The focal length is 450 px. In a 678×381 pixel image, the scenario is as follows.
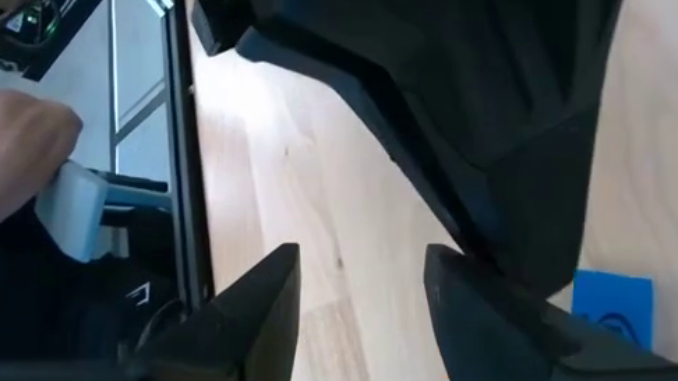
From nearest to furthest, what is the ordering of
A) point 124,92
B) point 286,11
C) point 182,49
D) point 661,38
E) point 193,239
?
point 286,11
point 661,38
point 193,239
point 182,49
point 124,92

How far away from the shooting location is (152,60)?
363mm

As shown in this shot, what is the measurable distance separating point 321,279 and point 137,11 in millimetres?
326

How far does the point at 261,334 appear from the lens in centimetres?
6.8

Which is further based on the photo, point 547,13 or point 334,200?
point 334,200

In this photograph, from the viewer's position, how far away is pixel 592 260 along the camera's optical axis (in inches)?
5.71

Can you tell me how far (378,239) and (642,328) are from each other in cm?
9.7

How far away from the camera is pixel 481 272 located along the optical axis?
0.284 feet

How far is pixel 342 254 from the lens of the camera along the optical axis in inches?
8.18

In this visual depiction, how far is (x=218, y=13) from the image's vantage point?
0.407ft

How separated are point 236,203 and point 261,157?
0.104ft

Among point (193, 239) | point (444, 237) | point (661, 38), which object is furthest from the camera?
point (193, 239)

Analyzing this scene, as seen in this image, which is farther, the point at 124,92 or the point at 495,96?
the point at 124,92

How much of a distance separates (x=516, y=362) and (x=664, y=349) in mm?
91

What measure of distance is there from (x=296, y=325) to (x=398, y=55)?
0.199 feet

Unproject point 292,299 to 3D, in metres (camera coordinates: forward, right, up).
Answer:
(0.091, -0.009, -0.022)

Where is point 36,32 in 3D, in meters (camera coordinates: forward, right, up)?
(0.473, -0.326, 0.170)

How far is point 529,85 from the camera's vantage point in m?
0.07

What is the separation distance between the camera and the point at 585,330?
2.59 inches

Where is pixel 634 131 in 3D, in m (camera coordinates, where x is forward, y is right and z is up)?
(0.144, 0.093, 0.018)

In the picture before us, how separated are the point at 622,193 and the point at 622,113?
0.03 metres

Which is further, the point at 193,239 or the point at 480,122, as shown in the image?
the point at 193,239

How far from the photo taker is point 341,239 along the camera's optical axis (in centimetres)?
21.0
